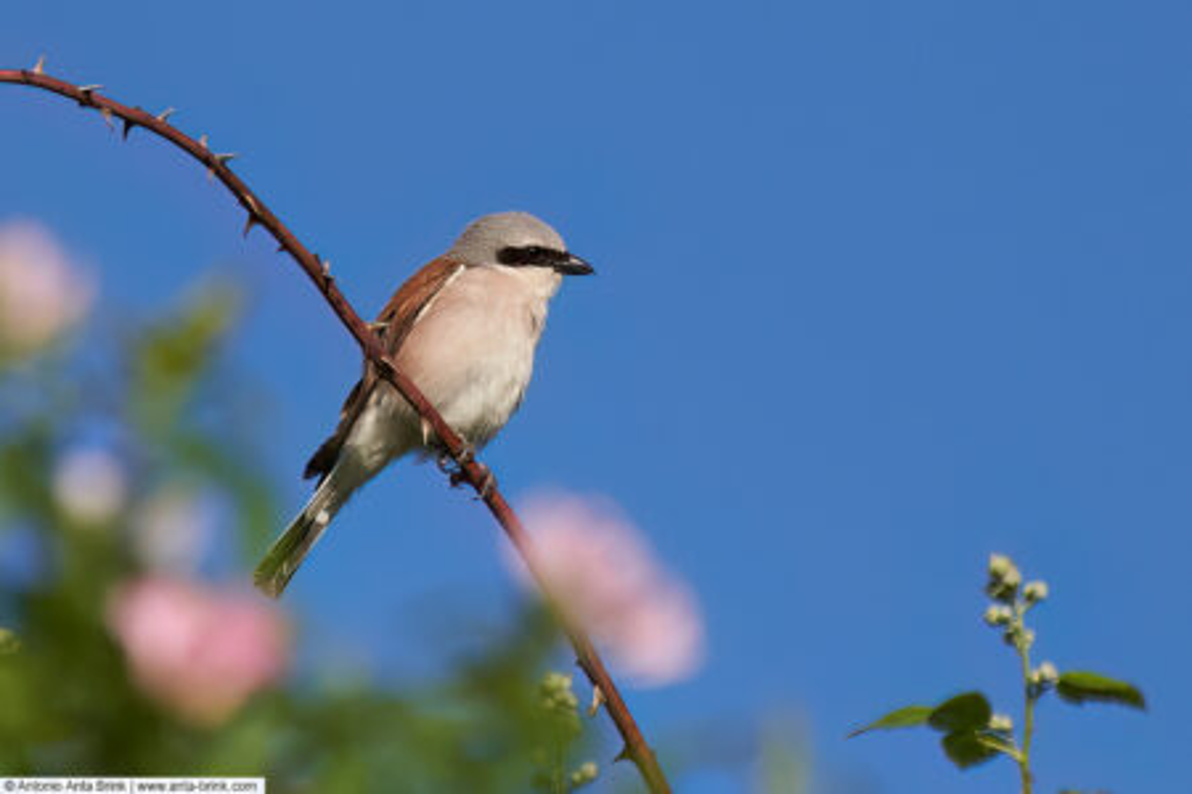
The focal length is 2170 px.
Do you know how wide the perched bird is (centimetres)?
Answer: 6.0 cm
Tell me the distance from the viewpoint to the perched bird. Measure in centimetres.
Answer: 79.0 cm
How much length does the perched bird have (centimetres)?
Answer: 17.0 cm
